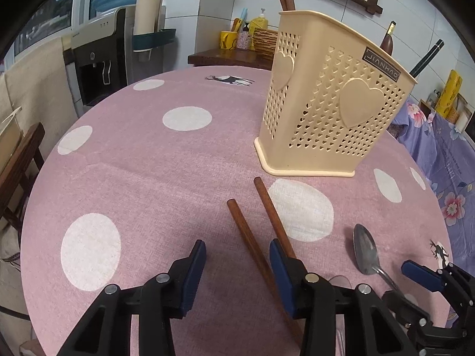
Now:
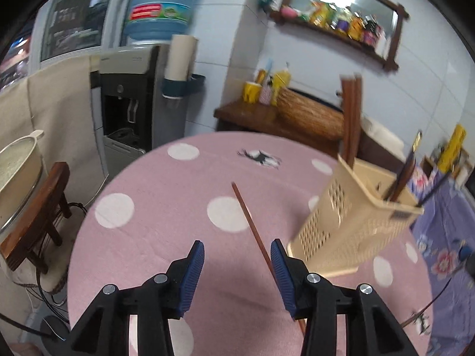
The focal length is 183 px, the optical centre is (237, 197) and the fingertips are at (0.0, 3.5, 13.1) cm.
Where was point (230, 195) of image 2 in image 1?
[191, 105]
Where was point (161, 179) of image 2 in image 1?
[122, 106]
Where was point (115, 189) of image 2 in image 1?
[78, 124]
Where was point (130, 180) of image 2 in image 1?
[93, 114]
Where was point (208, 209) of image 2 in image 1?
[164, 116]
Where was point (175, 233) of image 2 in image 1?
[126, 140]
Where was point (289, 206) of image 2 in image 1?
[260, 110]
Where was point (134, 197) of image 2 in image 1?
[94, 124]
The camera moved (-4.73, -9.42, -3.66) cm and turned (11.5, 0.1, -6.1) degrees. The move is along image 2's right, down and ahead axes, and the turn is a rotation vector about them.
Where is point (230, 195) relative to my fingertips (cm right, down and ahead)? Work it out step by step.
Same point in image 1: (191, 105)
Lens distortion: too large to triangulate
Depth ≈ 31.2 cm
Right of the camera = (x - centre x) × depth / focal length = (230 - 237) × 31.2 / 183 = -1.2 cm
Down from the camera = (y - centre y) × depth / focal length = (195 - 197) × 31.2 / 183 = -0.3 cm
Offset = (right, down, depth) - fingertips = (-1.2, -0.3, 31.2) - (0.0, 3.5, 13.1) = (-1.2, -3.8, 18.1) cm
Between the fingers? no
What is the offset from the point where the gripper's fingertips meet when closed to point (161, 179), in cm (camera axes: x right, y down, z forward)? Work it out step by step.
Same point in image 1: (122, 106)
Lens distortion: too large to triangulate
Depth ≈ 30.5 cm
Right of the camera ≈ -13.6 cm
Down from the camera ≈ -3.3 cm
Offset = (right, down, depth) - fingertips = (-13.6, -3.3, 30.5) - (0.0, 3.5, 13.1) = (-13.6, -6.8, 17.4) cm
Between the fingers? no
